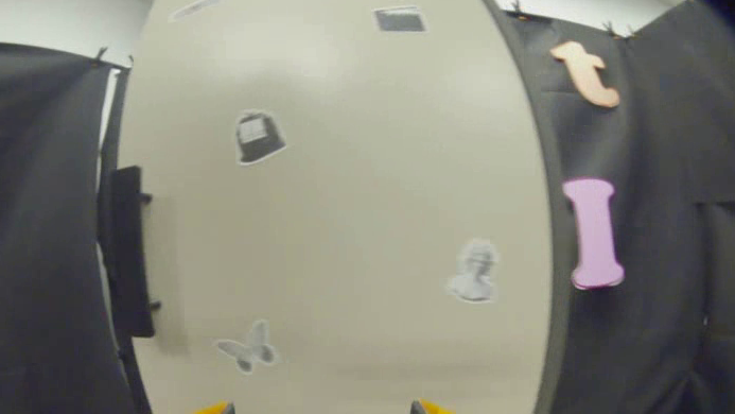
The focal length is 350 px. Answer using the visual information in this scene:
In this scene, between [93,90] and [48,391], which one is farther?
[93,90]

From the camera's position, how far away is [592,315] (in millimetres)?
676

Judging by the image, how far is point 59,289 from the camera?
20.74 inches

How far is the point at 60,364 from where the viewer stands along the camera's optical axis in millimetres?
451

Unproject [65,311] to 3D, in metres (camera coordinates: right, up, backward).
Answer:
(-0.693, -0.229, -0.522)

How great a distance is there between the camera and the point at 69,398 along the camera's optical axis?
42.8 centimetres

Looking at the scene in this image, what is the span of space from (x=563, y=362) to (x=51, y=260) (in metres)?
1.269

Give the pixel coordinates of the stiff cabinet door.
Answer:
[331, 238]

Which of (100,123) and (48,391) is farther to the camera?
(100,123)

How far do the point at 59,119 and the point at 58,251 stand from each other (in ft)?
1.320

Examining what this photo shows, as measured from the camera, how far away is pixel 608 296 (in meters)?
0.674

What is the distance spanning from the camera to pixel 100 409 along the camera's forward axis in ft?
1.631

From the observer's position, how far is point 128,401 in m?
0.597

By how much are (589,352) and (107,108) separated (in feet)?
5.022

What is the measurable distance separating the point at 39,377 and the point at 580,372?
129.9cm

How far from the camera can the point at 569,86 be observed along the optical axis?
0.793 m

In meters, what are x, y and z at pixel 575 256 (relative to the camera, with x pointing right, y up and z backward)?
(0.509, -0.103, -0.716)
